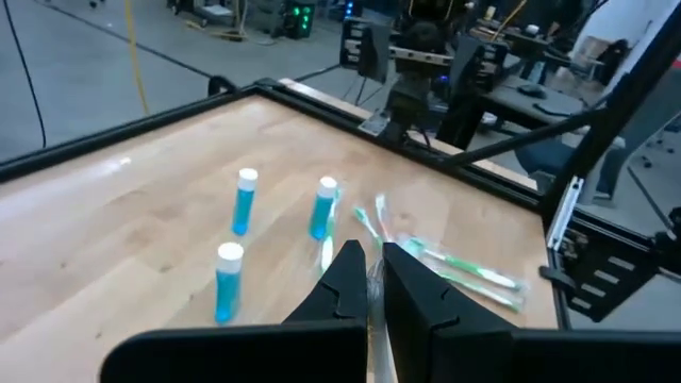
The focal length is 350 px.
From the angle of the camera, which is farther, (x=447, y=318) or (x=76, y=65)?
(x=76, y=65)

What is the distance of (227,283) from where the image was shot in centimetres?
32.7

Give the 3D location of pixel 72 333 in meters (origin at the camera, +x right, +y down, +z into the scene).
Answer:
(-0.247, 0.126, 0.311)

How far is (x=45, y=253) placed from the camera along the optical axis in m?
0.368

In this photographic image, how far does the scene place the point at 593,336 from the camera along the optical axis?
3.6 centimetres

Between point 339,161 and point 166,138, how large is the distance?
318mm

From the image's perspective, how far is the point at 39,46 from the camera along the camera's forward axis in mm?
2656

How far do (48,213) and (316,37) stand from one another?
5320mm

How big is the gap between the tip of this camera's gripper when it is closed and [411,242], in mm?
445

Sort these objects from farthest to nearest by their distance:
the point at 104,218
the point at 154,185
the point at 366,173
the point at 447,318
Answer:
the point at 366,173
the point at 154,185
the point at 104,218
the point at 447,318

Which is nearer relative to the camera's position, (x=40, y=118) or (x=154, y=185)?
(x=154, y=185)

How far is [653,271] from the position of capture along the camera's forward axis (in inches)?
26.58

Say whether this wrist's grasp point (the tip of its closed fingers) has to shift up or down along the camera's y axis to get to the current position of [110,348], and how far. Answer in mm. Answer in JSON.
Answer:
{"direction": "down", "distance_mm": 120}

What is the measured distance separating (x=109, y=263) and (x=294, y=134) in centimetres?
43.7

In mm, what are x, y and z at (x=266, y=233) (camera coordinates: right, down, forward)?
(-107, 53, 479)

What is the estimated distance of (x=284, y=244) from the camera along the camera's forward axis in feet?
1.544

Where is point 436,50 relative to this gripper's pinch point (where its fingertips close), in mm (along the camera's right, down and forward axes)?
(95, -182, 278)

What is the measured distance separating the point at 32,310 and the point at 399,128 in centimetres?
67.7

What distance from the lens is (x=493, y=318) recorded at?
6.2 centimetres

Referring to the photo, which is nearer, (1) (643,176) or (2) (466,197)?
(2) (466,197)

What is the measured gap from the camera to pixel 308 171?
2.067ft

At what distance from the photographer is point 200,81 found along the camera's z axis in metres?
2.893

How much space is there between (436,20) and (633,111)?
44.0 centimetres

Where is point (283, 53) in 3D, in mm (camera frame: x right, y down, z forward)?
(-715, -1691, 4106)

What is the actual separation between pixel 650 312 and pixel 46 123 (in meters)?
3.551

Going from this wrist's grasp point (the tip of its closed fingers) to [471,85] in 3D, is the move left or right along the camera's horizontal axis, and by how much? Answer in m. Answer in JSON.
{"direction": "right", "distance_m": 0.136}

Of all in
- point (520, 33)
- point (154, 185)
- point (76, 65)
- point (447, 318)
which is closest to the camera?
point (447, 318)
